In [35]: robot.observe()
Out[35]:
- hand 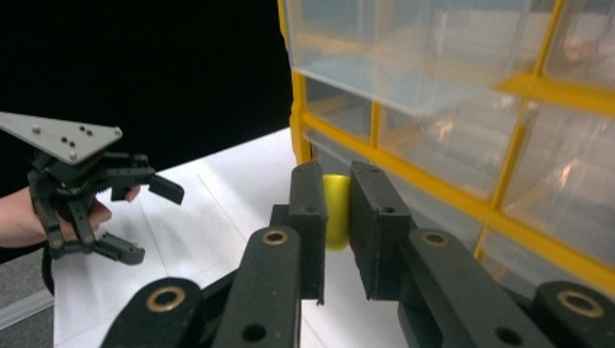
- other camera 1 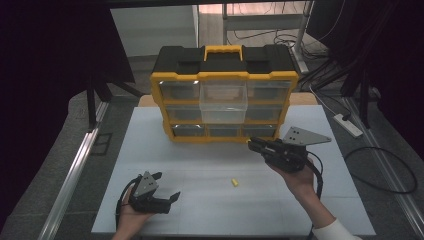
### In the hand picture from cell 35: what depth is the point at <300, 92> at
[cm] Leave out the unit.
37.8

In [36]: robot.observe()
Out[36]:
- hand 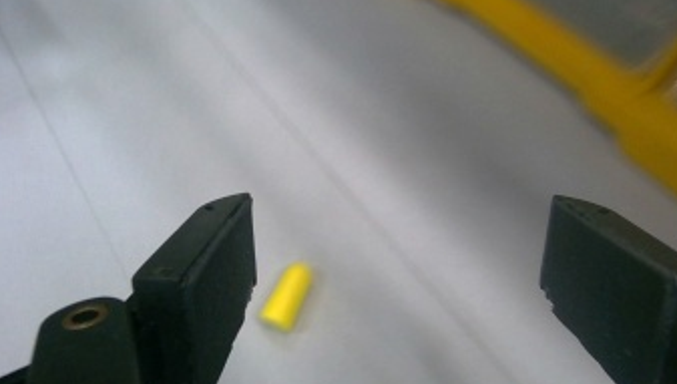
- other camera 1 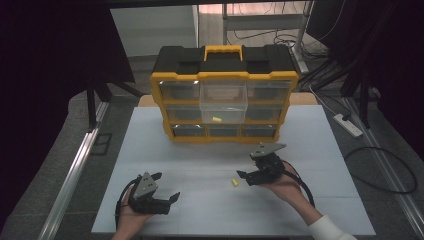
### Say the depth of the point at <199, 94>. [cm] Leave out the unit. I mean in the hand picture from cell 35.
124.3

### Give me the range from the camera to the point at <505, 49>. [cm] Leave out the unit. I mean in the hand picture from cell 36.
22.6

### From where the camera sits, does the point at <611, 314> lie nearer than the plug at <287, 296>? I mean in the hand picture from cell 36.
Yes.

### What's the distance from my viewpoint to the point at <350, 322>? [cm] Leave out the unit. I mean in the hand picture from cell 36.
16.1

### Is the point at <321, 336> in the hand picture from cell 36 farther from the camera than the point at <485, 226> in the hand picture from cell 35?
No.

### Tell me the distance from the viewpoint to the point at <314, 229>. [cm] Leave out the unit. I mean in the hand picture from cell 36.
18.2

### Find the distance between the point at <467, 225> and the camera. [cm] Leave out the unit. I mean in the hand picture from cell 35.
23.9

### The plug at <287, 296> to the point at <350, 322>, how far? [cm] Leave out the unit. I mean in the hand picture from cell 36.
2.6

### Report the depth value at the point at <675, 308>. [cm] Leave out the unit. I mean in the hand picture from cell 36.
6.4

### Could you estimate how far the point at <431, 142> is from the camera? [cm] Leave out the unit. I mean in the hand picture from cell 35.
24.9

